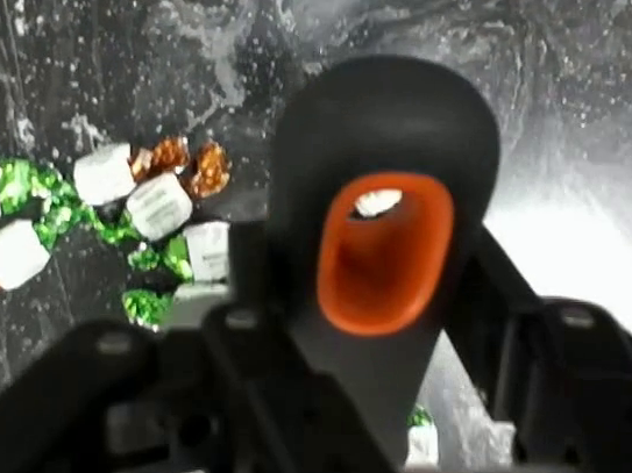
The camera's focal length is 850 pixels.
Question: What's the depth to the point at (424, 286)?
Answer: 6.1 inches.

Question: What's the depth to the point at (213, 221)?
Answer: 12.7 inches.

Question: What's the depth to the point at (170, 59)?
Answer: 12.3 inches.

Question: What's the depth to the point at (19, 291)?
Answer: 12.6 inches.

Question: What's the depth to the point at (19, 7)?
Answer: 11.9 inches.

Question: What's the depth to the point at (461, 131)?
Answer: 5.4 inches.

